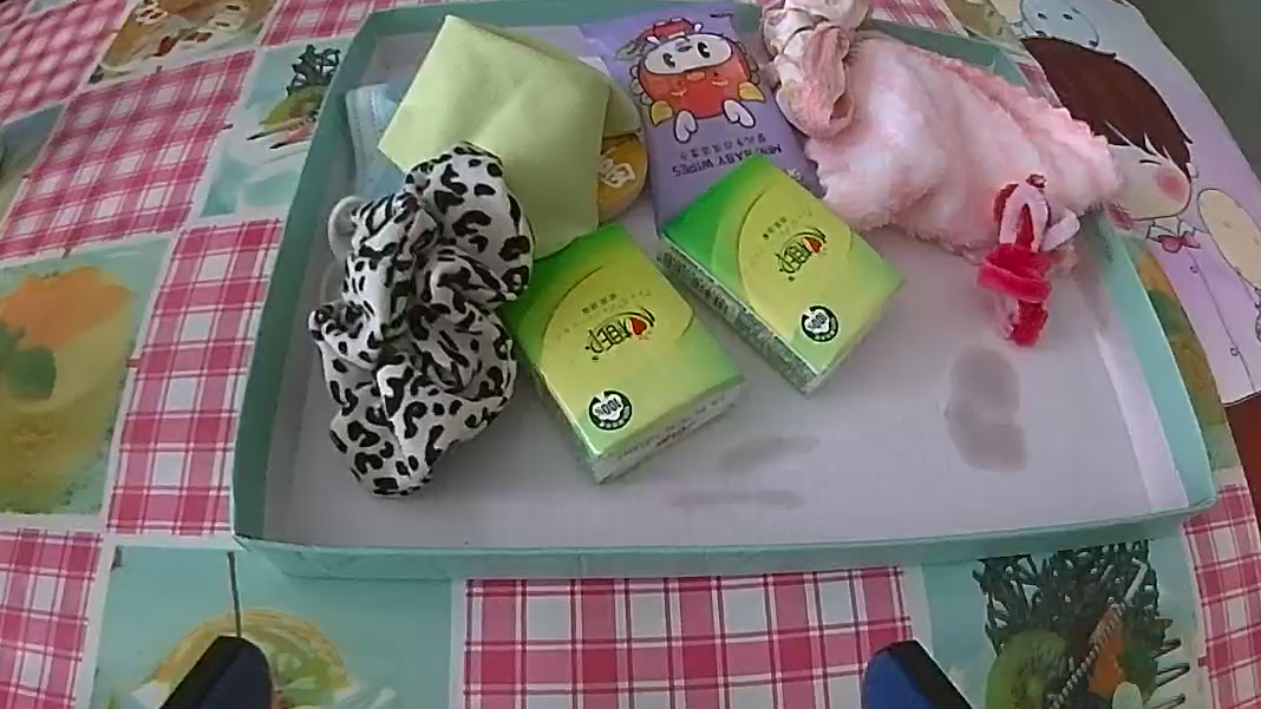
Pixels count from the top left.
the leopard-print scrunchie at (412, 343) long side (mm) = 92
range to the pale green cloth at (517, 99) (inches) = 8.1
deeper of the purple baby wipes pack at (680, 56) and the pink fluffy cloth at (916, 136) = purple baby wipes pack
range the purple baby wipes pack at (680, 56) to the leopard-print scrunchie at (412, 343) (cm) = 15.1
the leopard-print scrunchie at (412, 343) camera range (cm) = 18.3
